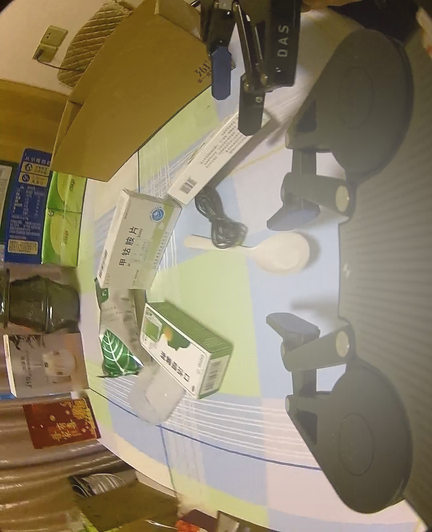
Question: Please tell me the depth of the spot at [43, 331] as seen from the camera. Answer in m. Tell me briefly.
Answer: The spot at [43, 331] is at a depth of 0.433 m.

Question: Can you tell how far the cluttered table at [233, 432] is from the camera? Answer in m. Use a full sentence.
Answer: As far as I can tell, the cluttered table at [233, 432] is 0.217 m from the camera.

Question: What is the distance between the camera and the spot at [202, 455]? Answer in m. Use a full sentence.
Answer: Along the camera's viewing axis, the spot at [202, 455] is 0.242 m out.

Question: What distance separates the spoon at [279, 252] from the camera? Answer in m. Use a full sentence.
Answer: The photo places the spoon at [279, 252] at a depth of 0.189 m.

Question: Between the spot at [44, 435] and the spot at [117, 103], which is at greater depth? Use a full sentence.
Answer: From the camera's viewpoint, the farther of the spot at [44, 435] and the spot at [117, 103] is the spot at [44, 435].

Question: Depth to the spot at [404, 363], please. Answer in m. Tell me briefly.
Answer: The scene depth at the spot at [404, 363] is 0.038 m.

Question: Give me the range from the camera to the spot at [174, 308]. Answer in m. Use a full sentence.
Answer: In camera coordinates, the spot at [174, 308] has a depth of 0.280 m.

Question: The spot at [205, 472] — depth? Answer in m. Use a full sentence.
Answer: The estimated depth of the spot at [205, 472] from the camera is 0.237 m.

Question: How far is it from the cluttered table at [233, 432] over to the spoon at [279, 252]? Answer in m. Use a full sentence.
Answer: The straight-line distance between the cluttered table at [233, 432] and the spoon at [279, 252] is 0.185 m.

